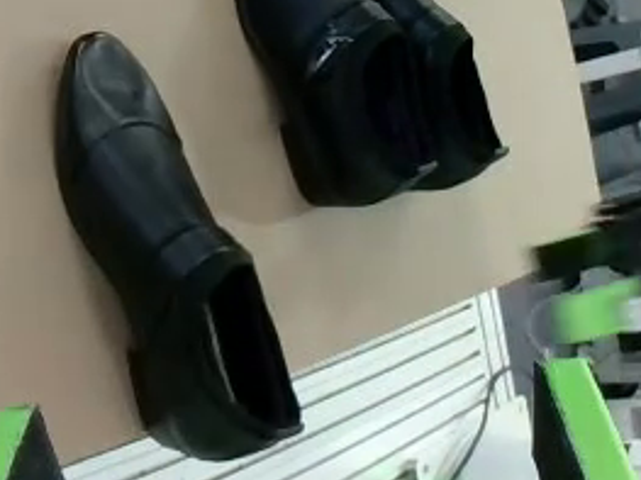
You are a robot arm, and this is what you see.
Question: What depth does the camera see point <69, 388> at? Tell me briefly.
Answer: Estimated at 0.519 m.

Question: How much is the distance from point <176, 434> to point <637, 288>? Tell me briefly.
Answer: Straight line: 0.278 m.

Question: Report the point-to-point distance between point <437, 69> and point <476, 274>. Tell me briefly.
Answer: ~0.238 m

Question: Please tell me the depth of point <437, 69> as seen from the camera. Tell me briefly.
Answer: Point <437, 69> sits about 0.688 m away.

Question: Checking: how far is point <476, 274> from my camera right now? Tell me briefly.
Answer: 0.847 m or so.

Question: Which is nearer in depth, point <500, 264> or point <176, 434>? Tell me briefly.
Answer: The closer one is point <176, 434>.

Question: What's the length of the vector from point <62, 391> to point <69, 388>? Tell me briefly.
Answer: Roughly 0.005 m.

